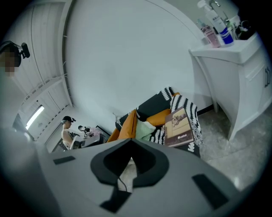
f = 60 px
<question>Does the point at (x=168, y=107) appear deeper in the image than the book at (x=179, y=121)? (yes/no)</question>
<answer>yes</answer>
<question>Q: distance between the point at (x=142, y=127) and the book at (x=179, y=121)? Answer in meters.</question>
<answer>Roughly 0.447 m in a straight line.</answer>
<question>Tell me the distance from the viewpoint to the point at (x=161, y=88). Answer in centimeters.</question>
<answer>Somewhere near 67.9 cm.</answer>
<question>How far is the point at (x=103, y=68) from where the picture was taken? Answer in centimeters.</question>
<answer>Its depth is about 77.5 cm.</answer>
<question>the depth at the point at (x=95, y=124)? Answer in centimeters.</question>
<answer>It's 286.9 cm away.</answer>
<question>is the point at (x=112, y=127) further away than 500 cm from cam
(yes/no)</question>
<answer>no</answer>
